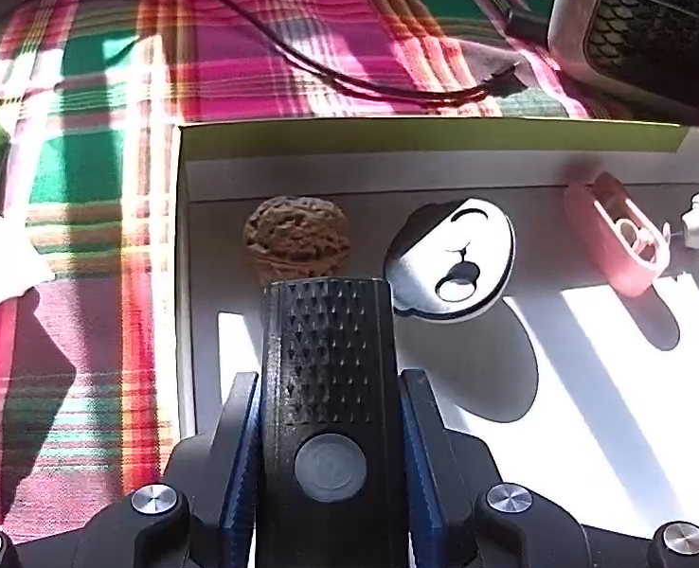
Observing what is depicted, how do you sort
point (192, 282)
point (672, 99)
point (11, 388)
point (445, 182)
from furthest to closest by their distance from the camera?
point (672, 99), point (445, 182), point (192, 282), point (11, 388)

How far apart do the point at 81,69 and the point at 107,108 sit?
3.5 centimetres

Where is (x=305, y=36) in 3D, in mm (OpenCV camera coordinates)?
(-21, -119, 263)

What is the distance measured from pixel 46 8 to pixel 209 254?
0.665 feet

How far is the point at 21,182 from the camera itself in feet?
0.629

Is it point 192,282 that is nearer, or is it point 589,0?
point 192,282

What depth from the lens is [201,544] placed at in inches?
2.95

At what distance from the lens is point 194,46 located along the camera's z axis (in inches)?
9.79

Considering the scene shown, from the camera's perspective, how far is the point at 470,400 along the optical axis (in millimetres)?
168

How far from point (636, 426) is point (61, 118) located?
244 mm

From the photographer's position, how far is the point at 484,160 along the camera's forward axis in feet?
0.670

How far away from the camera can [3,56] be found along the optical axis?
236mm

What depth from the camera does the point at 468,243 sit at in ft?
0.574

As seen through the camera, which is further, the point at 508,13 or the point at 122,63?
the point at 508,13

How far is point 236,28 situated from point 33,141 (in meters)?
0.115

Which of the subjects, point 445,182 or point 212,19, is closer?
point 445,182

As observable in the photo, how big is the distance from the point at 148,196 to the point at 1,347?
0.243 ft

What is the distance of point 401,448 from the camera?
0.344 feet

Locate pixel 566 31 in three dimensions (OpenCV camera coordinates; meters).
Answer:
(0.106, -0.120, 0.249)

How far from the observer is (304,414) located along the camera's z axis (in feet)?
0.351

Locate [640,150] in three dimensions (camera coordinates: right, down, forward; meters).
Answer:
(0.121, -0.053, 0.215)

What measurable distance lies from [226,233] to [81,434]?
0.264 ft

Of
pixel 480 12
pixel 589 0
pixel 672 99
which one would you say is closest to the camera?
pixel 589 0
